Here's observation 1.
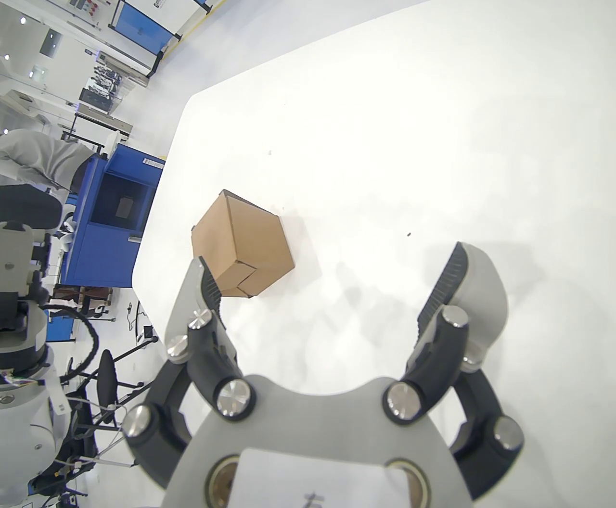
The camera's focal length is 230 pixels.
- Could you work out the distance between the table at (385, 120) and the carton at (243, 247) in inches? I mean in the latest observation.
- 7.7 inches
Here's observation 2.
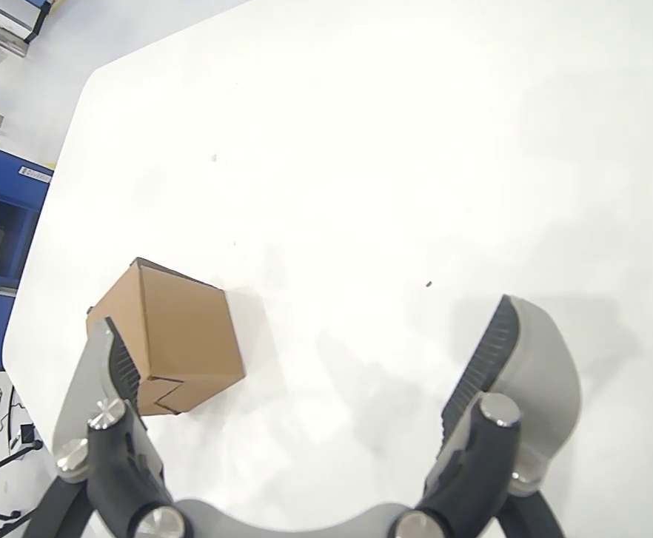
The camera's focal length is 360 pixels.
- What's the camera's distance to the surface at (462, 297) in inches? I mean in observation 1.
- 3.2 inches
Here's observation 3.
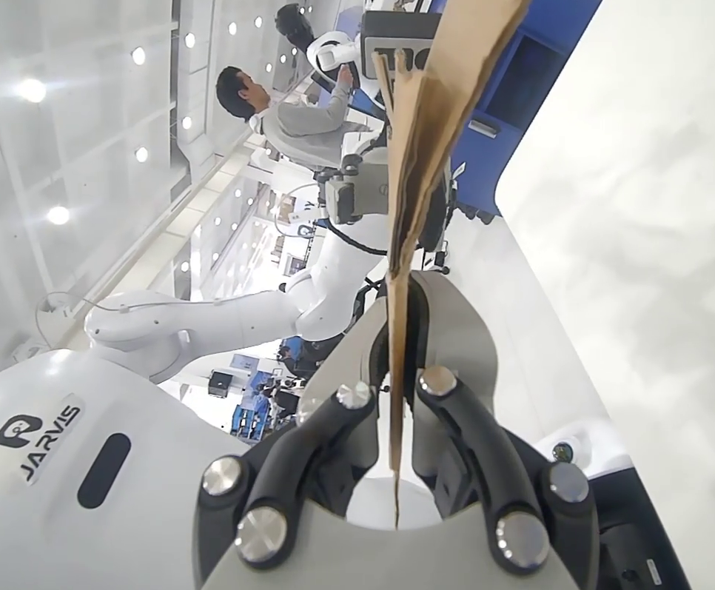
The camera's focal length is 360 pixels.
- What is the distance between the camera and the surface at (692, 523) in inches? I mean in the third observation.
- 8.7 inches
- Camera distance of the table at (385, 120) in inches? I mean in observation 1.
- 9.5 inches
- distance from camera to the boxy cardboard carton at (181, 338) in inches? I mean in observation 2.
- 9.2 inches
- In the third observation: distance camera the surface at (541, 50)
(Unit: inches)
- 39.6 inches
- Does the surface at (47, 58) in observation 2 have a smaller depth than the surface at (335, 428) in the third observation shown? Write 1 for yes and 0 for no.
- 0
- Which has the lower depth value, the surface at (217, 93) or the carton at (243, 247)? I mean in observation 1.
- The carton at (243, 247)
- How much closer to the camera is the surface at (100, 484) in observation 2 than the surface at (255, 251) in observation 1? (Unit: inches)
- 7.0 inches
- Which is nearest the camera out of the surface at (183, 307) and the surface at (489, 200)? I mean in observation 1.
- The surface at (183, 307)
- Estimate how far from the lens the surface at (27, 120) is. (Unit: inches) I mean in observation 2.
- 148.8 inches
